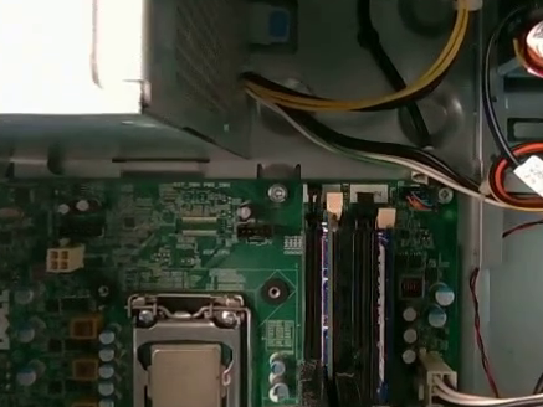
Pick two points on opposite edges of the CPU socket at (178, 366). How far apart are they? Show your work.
True size ≈ 5.0 cm
Edge pixels: (133, 368), (248, 363)
Apparent size = sqrt((248 - 133)^2 + (368 - 363)^2) = 115 px
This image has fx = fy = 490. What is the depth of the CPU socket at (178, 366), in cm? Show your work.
Depth = focal length * true size / apparent size = 490 * 5.0 / 115 = 21.3 cm
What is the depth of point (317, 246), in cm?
20.8
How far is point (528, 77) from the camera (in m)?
0.218
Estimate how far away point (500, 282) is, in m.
0.228
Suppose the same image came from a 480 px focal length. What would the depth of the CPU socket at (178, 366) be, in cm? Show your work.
Depth = focal length * true size / apparent size = 480 * 5.0 / 115 = 20.9 cm
